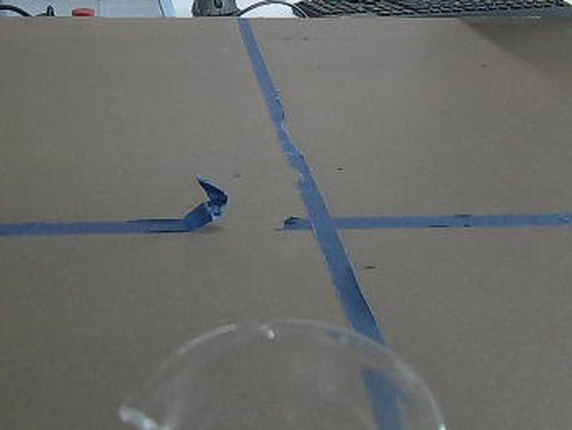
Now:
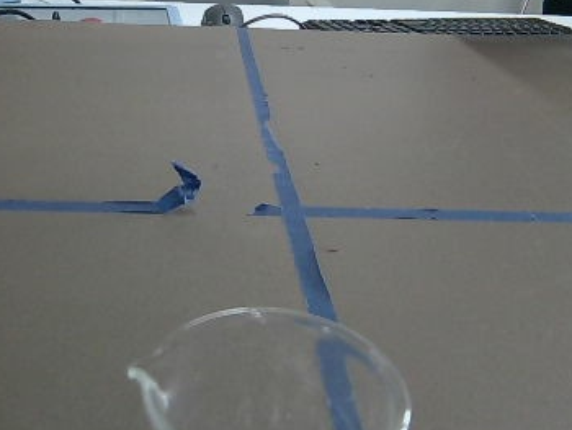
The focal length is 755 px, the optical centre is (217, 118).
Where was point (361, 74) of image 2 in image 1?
[370, 65]
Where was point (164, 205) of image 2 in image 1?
[191, 222]
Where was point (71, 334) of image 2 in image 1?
[113, 376]
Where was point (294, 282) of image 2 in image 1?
[336, 304]
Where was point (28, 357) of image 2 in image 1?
[73, 405]
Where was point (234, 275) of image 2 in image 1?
[273, 300]
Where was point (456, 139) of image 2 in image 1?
[477, 135]
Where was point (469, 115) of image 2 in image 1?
[486, 107]
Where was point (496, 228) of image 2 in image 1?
[531, 233]
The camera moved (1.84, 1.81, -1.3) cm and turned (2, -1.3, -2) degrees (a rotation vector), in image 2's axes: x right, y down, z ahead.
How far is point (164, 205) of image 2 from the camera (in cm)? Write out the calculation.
In image 1: (191, 222)
Lens distortion: small
Corrected for the turn = (191, 222) rotated by (-2, 1.3, 2) degrees = (204, 248)
Parallax in y = 248 − 205 = 43 px
Pixels from centre = 248 − 118 = 130 px
Depth = (focal length × move down − pixels from centre × move ahead) ÷ parallax = (755 × 1.81 − 130 × (-1.3)) ÷ 43 = (1366.55 − (-169)) ÷ 43 = 1535.55 ÷ 43 = 35.7 cm
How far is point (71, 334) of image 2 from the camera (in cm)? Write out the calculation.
In image 1: (113, 376)
Lens distortion: small
Corrected for the turn = (113, 376) rotated by (-2, 1.3, 2) degrees = (120, 401)
Parallax in y = 401 − 334 = 67 px
Pixels from centre = 401 − 118 = 283 px
Depth = (focal length × move down − pixels from centre × move ahead) ÷ parallax = (755 × 1.81 − 283 × (-1.3)) ÷ 67 = (1366.55 − (-367.9)) ÷ 67 = 1734.45 ÷ 67 = 25.9 cm
